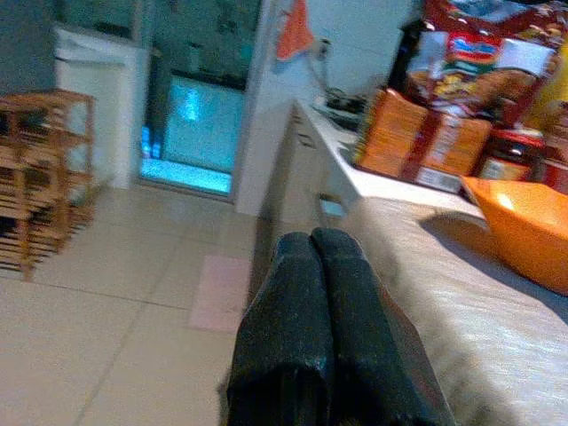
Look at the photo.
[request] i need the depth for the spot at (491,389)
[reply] approximately 168 mm
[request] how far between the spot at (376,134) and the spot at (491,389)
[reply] approximately 406 mm
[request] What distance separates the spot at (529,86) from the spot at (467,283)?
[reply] approximately 373 mm
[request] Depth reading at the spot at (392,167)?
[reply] approximately 535 mm
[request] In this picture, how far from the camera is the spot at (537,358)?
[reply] approximately 193 mm
